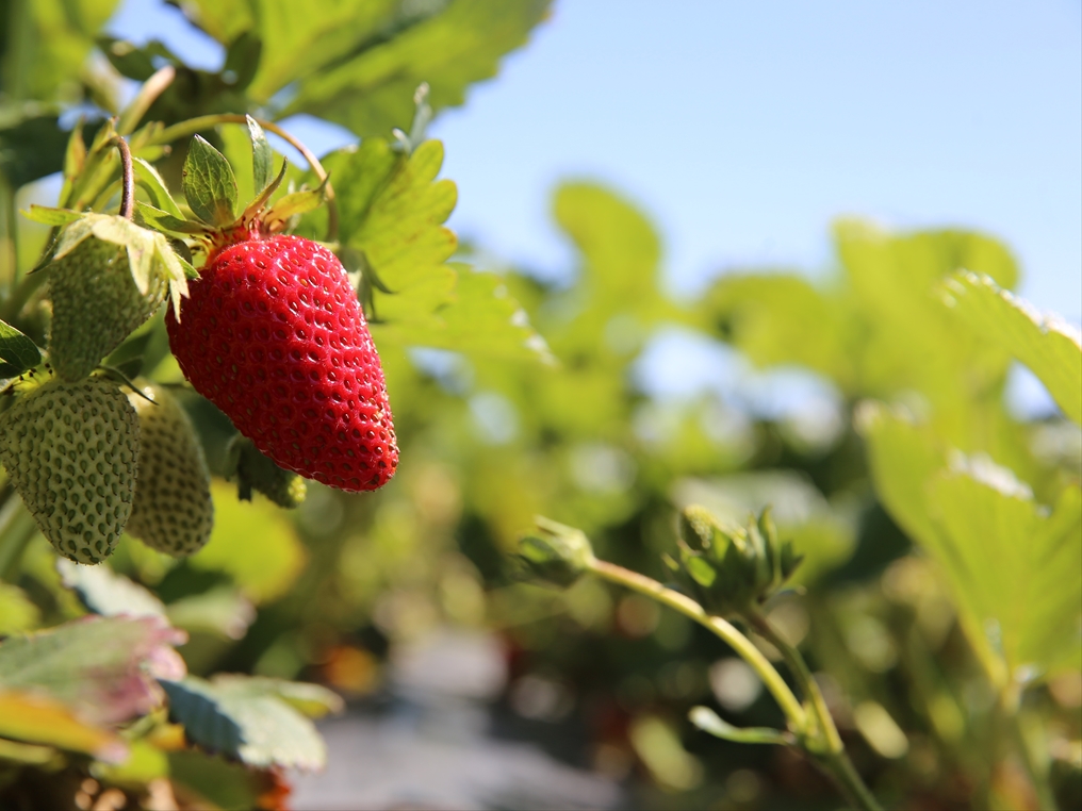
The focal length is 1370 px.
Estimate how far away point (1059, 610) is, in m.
0.25
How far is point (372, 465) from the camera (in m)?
0.20
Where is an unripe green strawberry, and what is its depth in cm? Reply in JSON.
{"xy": [74, 463], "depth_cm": 18.7}
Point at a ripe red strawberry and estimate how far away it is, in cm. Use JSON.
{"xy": [289, 360], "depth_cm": 19.8}
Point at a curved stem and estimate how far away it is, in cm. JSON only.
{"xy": [718, 629], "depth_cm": 22.5}
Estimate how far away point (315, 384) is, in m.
0.20
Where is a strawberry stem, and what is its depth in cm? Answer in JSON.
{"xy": [275, 131], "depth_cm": 21.1}
